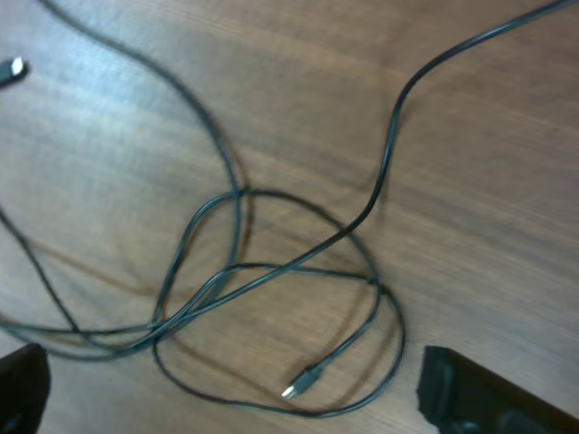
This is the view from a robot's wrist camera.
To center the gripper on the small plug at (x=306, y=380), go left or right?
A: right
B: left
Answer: A: right
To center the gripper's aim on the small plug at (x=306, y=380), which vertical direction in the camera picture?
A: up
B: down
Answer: B: down
